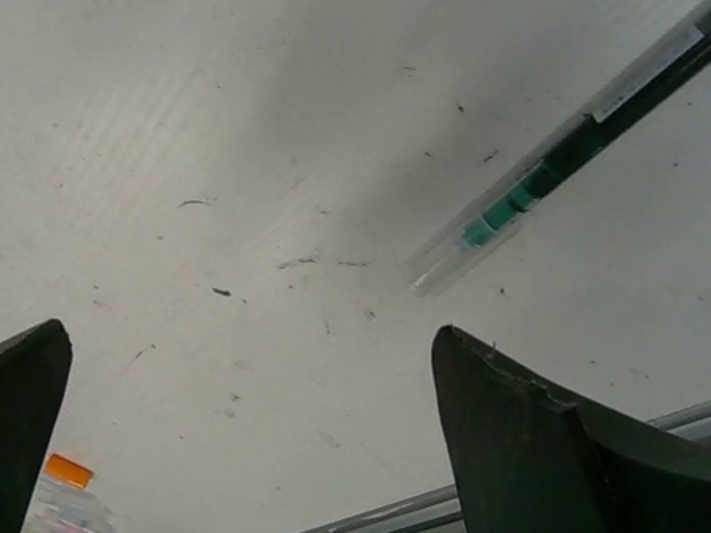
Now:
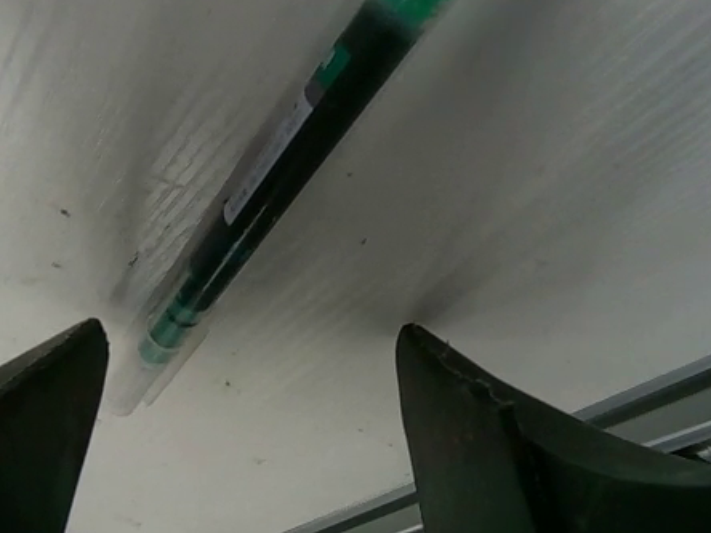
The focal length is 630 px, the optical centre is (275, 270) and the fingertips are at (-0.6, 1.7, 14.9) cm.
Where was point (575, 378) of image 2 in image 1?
out of view
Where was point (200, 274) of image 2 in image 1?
[554, 164]
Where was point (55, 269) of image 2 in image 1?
[425, 157]
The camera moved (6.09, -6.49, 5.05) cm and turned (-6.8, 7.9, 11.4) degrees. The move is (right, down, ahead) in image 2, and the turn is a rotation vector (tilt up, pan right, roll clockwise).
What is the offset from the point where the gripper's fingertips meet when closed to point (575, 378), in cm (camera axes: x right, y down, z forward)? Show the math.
Same point in image 1: out of view, so can't triangulate
Depth by eye ≈ 16.8 cm
Right of the camera = (x - centre x) * depth / focal length = (575 - 275) * 16.8 / 630 = 8.0 cm
Down from the camera = (y - centre y) * depth / focal length = (378 - 270) * 16.8 / 630 = 2.9 cm
Offset = (right, down, depth) - fingertips = (8.0, 2.9, 16.8) - (-0.6, 1.7, 14.9) = (8.6, 1.2, 1.9) cm
Would the fingertips close on that exact spot? no
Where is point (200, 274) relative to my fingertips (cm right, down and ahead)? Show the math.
Same point in image 1: (554, 164)
Lens distortion: small
Without the rotation = (554, 164) rotated by (6.8, -7.9, -11.4) degrees = (430, 48)
Disparity in x = 430 - 200 = 230 px
Pixels from centre = 430 - 275 = 155 px
Depth = (focal length * move right - pixels from centre * move ahead) / disparity = (630 * 6.09 - 155 * 5.05) / 230 = (3836.7 - 782.75) / 230 = 3053.95 / 230 = 13.3 cm
Right of the camera = (x - centre x) * depth / focal length = (200 - 275) * 13.3 / 630 = -1.6 cm
Down from the camera = (y - centre y) * depth / focal length = (274 - 270) * 13.3 / 630 = 0.1 cm
Offset = (right, down, depth) - fingertips = (-1.6, 0.1, 13.3) - (-0.6, 1.7, 14.9) = (-1.0, -1.6, -1.6) cm
Would the fingertips close on that exact spot? no
